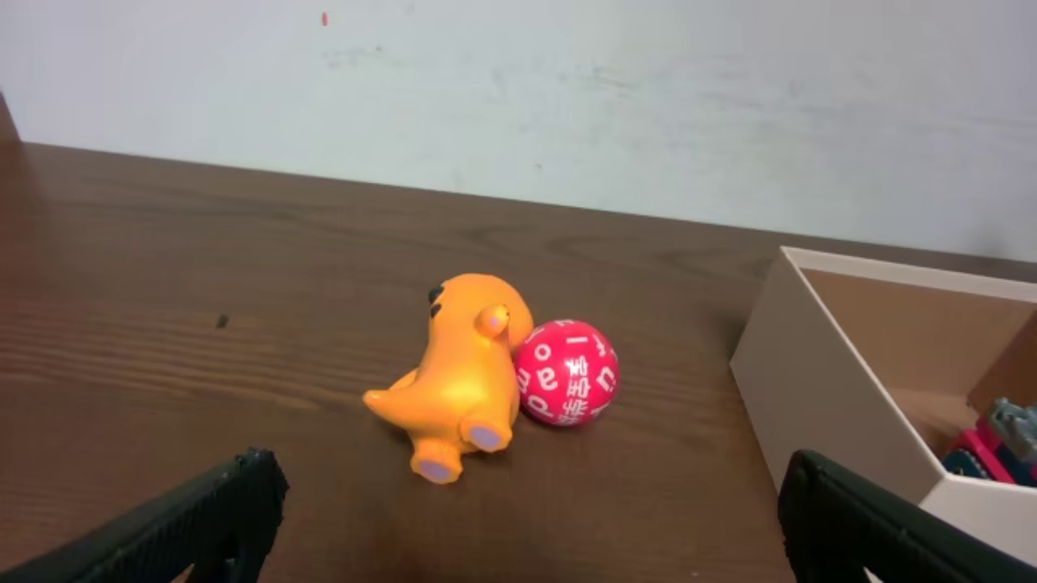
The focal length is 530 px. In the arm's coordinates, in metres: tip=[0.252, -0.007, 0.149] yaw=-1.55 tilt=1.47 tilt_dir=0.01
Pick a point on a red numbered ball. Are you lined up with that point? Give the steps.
Red numbered ball: pixel (567, 363)
Where the gripper would land if lowered vertically: below the image
Offset right in the image ~ 0.038 m
Offset up in the image ~ 0.164 m
Image right, in the arm's axes = (cos(yaw), sin(yaw)) = (cos(-1.55), sin(-1.55)) = (0.021, -1.000)
Image up, in the arm's axes = (-sin(yaw), cos(yaw)) = (1.000, 0.021)
Move = offset right * image right + offset up * image up = 0.038 * (0.021, -1.000) + 0.164 * (1.000, 0.021) = (0.165, -0.035) m
New position = tip + move = (0.252, -0.007) + (0.165, -0.035) = (0.417, -0.042) m
Distance to move = sqrt(0.165**2 + (-0.035)**2) = 0.169 m
Lined up (within 0.02 m)? 0.169 >= 0.02, so no
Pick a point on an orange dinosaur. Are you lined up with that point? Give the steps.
Orange dinosaur: pixel (451, 402)
Where the gripper would land if lowered vertically: below the image
Offset right in the image ~ -0.020 m
Offset up in the image ~ 0.124 m
Image right, in the arm's axes = (cos(yaw), sin(yaw)) = (cos(-1.55), sin(-1.55)) = (0.021, -1.000)
Image up, in the arm's axes = (-sin(yaw), cos(yaw)) = (1.000, 0.021)
Move = offset right * image right + offset up * image up = -0.020 * (0.021, -1.000) + 0.124 * (1.000, 0.021) = (0.124, 0.023) m
New position = tip + move = (0.252, -0.007) + (0.124, 0.023) = (0.376, 0.016) m
Distance to move = sqrt(0.124**2 + 0.023**2) = 0.126 m
Lined up (within 0.02 m)? 0.126 >= 0.02, so no
